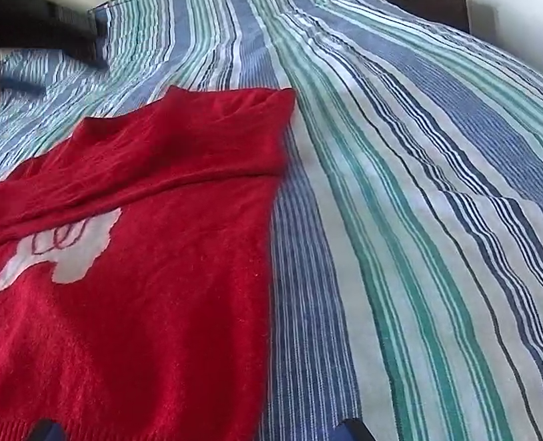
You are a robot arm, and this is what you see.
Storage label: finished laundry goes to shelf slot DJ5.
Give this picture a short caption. Red knitwear on striped fabric
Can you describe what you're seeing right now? A partly folded red knitted garment with a pale patch lies on a cloth striped in blue, green and white.
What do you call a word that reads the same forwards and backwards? A palindrome
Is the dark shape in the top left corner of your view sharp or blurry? Blurry
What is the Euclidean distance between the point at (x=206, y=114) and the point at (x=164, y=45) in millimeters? 855 mm
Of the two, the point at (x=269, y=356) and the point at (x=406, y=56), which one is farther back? the point at (x=406, y=56)
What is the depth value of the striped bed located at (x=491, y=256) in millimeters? 214 mm
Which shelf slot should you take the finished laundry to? The finished laundry goes to shelf slot DJ5.
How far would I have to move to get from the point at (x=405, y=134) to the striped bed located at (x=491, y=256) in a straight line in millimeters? 164 mm
